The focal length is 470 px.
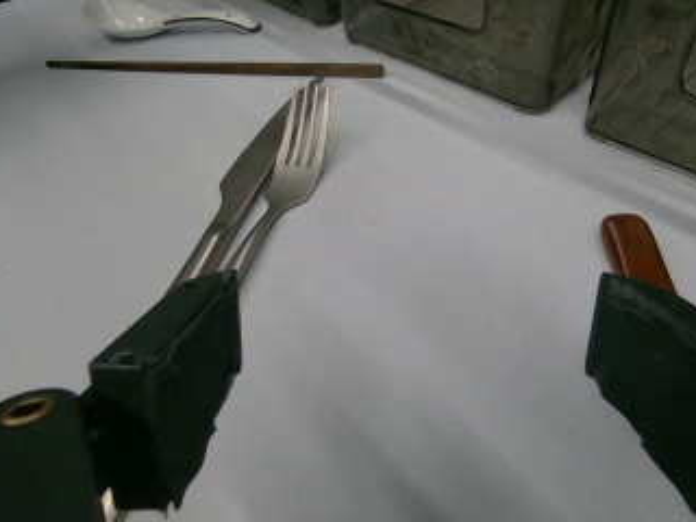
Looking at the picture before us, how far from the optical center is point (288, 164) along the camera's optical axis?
22.2 cm

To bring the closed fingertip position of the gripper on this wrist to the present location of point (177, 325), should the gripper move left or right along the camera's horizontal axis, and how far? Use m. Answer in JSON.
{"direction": "left", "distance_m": 0.040}

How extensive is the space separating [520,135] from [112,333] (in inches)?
7.52

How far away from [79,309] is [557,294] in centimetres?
17.9

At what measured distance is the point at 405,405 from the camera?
0.464ft

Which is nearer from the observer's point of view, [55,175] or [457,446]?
[457,446]

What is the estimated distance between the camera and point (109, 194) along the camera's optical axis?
237 millimetres

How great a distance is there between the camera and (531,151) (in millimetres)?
207

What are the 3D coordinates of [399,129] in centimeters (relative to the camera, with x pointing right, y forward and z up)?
(2.6, 23.4, 6.5)

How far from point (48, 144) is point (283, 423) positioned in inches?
9.25

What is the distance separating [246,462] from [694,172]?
196mm

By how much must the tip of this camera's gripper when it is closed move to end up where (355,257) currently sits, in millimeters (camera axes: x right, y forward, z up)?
(-10, 71, 8)

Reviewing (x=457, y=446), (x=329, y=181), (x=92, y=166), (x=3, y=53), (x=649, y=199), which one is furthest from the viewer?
(x=3, y=53)

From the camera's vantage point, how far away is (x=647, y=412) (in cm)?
7.6

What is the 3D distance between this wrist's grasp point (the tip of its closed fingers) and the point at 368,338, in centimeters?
5.1

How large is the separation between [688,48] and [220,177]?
0.197 metres

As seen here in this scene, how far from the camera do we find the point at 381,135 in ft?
0.764

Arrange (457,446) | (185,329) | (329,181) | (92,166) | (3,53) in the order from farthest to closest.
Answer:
(3,53) → (92,166) → (329,181) → (457,446) → (185,329)

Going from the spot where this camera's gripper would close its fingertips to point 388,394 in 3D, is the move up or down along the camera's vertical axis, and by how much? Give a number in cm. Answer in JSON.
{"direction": "down", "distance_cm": 3.5}

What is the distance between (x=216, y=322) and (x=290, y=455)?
0.072 m

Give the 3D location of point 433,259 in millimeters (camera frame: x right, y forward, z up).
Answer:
(32, 176, 0)

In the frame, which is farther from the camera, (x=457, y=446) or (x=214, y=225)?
(x=214, y=225)

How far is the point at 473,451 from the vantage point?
0.424 ft

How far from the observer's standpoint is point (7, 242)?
0.740ft

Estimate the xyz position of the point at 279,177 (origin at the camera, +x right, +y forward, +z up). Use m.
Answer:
(-0.031, 0.217, 0.038)

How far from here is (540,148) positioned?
0.207m
